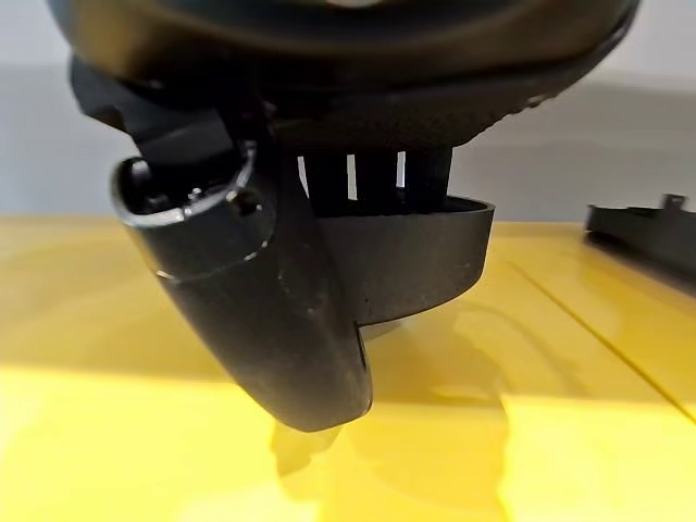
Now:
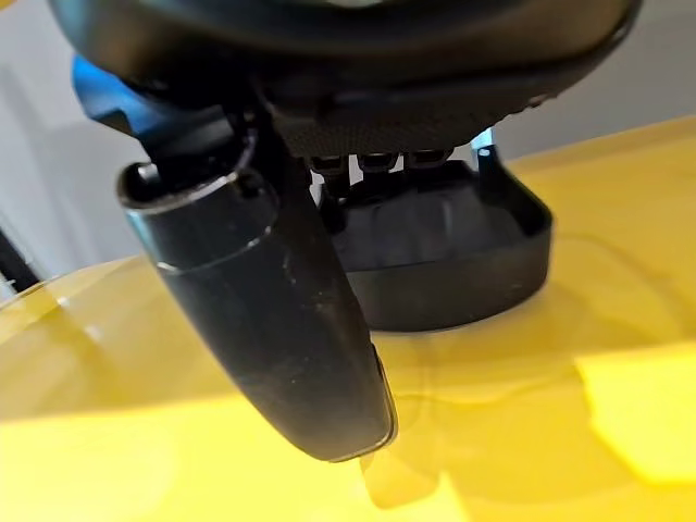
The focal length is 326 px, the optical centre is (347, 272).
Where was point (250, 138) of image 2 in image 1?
on the gripper
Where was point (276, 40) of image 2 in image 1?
on the gripper
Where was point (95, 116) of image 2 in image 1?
on the gripper
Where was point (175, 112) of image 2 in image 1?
on the gripper
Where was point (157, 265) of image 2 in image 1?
on the gripper
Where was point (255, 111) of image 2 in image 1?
on the gripper
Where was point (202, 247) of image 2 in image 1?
on the gripper
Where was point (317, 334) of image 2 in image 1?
on the gripper
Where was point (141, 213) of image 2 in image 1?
on the gripper
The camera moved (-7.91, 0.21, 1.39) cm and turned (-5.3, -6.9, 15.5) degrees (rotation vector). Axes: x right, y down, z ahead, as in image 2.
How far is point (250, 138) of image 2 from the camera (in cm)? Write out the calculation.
Same point in image 1: it moves with the camera, so can't triangulate
Depth ≈ 5.4 cm
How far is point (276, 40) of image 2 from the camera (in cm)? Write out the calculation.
Same point in image 1: it moves with the camera, so can't triangulate
Depth ≈ 4.5 cm
